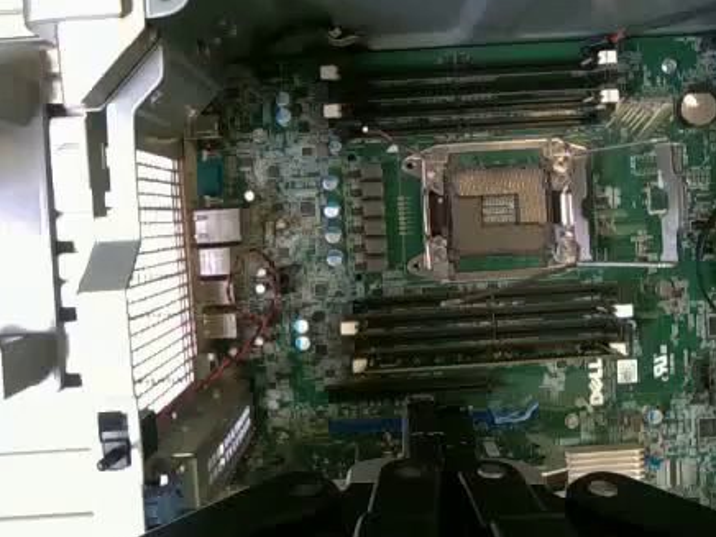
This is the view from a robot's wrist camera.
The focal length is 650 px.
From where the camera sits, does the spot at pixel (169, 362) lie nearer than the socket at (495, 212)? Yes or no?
yes
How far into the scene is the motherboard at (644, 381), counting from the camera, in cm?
36.2 centimeters
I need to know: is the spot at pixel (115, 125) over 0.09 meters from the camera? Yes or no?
yes
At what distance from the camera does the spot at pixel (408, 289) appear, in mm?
362 millimeters
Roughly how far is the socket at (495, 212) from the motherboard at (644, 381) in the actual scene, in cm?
12.9 centimeters
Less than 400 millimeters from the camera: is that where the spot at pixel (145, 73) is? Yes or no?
yes
